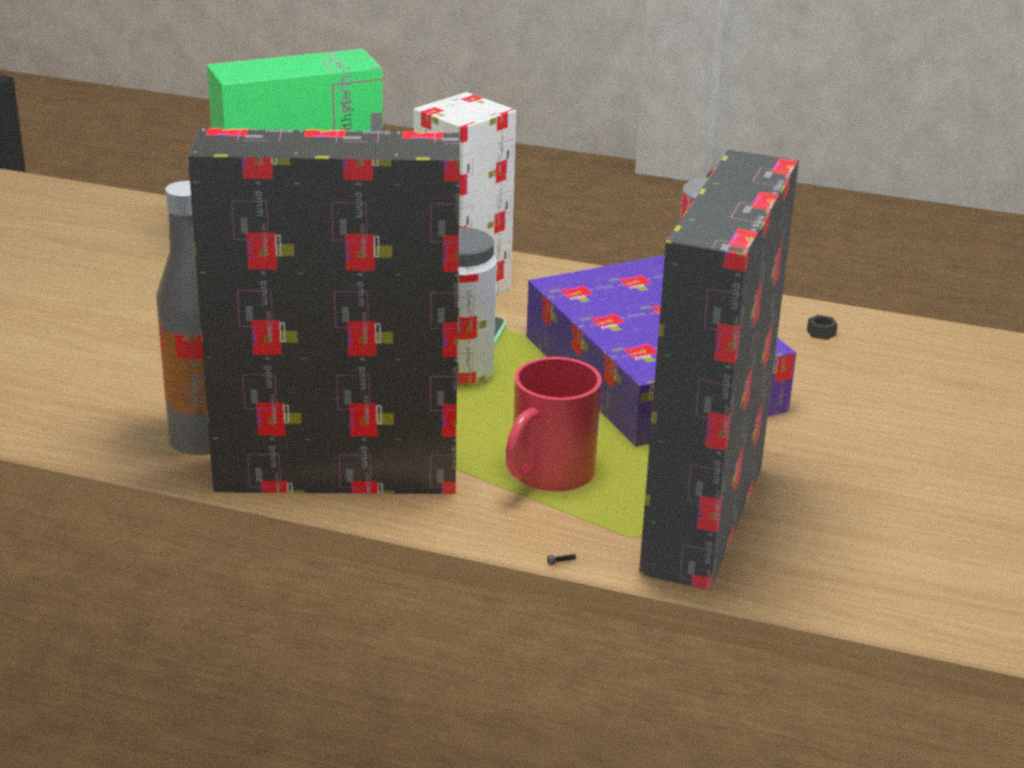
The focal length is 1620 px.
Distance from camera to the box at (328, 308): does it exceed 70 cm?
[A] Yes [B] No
A

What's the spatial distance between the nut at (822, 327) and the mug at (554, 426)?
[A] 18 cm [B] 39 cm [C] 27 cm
B

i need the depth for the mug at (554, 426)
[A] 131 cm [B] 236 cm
A

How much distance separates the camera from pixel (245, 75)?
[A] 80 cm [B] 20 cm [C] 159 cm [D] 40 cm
C

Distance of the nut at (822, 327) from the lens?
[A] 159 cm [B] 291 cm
A

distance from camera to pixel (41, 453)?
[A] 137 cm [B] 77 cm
A

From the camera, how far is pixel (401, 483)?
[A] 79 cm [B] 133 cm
B

